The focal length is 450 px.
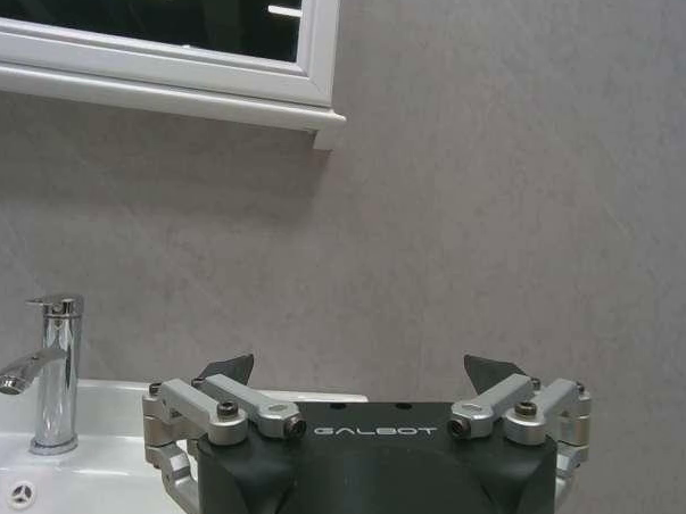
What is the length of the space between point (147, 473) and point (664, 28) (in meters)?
1.05

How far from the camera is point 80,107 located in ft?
2.03

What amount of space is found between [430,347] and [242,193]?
0.37 meters

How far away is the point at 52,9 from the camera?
21.15 inches

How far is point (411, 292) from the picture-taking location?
691 millimetres

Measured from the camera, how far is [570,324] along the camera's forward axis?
73.4 centimetres

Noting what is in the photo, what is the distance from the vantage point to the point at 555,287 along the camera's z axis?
730 millimetres

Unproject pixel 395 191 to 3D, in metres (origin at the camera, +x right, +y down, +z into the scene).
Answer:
(0.081, -0.101, 0.689)

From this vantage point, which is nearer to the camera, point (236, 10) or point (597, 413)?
point (236, 10)

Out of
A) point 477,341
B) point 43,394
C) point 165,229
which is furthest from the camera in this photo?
point 477,341

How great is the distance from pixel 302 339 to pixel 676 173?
0.70 m

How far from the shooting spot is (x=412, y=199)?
0.69 meters

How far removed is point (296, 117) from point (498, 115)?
353mm

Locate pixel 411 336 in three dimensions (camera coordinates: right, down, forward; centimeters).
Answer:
(10.6, 12.3, 68.9)

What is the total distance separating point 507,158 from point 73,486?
2.438 feet

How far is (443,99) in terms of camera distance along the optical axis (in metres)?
0.70

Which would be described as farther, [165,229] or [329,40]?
[165,229]

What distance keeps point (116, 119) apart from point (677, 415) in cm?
102.8

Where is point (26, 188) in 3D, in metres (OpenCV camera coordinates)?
(-0.438, -0.096, 0.606)

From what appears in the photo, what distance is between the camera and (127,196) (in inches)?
24.68

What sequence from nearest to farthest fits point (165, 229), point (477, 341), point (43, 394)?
point (43, 394) → point (165, 229) → point (477, 341)

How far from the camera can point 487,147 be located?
2.345ft
